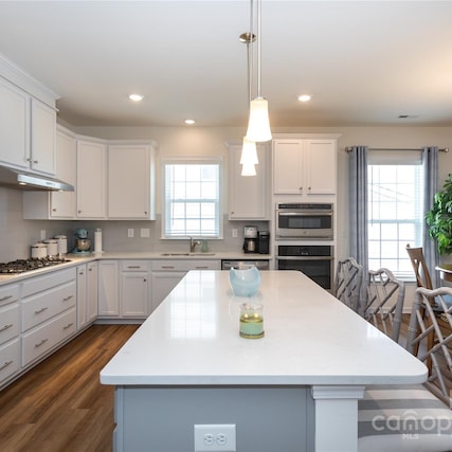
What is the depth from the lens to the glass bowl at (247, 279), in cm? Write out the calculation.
Opposite edges: (229, 279), (261, 279)
Actual size parallel to the image plane: about 18.5 cm
Size in pixels = 261 - 229 = 32 px
Focal length: about 330 px
Distance from the camera = focal length * actual size / size in pixels = 330 * 18.5 / 32 = 190.8 cm
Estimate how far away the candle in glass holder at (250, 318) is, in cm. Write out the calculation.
Opposite edges: (251, 303), (251, 338)
Actual size parallel to the image plane: about 13.0 cm
Size in pixels = 338 - 303 = 35 px
Distance from the camera = focal length * actual size / size in pixels = 330 * 13.0 / 35 = 122.6 cm
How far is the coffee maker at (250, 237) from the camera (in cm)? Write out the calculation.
Opposite edges: (251, 225), (250, 253)
Actual size parallel to the image plane: about 37.0 cm
Size in pixels = sqrt((251 - 250)^2 + (253 - 225)^2) = 28 px
Distance from the camera = focal length * actual size / size in pixels = 330 * 37.0 / 28 = 436.1 cm
